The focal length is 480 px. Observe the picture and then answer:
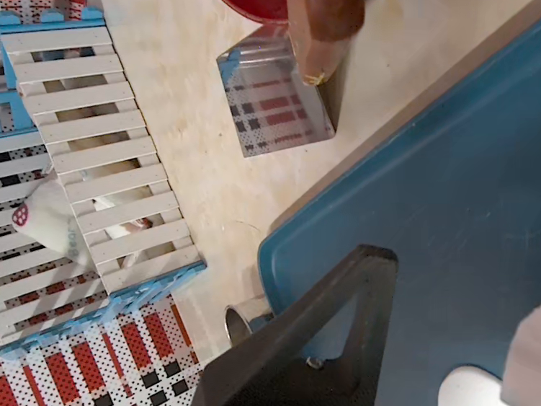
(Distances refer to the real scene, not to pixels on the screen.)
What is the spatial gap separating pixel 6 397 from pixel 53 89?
0.412 metres

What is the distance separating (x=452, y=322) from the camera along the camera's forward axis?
0.743 feet

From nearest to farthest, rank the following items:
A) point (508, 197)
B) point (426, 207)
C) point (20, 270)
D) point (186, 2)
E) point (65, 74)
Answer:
point (508, 197)
point (426, 207)
point (186, 2)
point (65, 74)
point (20, 270)

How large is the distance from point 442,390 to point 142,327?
0.648m

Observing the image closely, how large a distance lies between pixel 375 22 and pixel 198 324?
53.8 centimetres

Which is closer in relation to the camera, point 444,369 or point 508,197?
point 508,197

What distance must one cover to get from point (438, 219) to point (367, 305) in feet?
0.248

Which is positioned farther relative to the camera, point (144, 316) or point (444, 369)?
point (144, 316)

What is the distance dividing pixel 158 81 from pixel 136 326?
1.347ft

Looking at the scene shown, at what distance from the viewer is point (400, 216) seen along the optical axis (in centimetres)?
24.5

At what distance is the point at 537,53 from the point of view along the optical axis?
158mm

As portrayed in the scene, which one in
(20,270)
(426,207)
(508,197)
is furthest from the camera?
(20,270)

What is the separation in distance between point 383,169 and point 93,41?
475 millimetres

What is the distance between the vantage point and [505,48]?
0.530 feet

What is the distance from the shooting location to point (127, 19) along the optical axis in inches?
22.42

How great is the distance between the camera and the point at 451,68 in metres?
0.203

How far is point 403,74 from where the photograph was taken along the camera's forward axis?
0.753 feet

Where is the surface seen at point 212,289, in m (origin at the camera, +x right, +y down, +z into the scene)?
(-0.062, 0.097, 0.592)

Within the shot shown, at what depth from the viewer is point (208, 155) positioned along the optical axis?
481mm

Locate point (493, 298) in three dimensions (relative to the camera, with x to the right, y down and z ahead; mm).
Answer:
(100, 39, 199)

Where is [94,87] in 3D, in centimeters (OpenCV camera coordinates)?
(-18.3, -11.5, 61.4)

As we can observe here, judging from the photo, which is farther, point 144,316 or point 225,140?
point 144,316

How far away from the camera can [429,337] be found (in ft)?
0.806
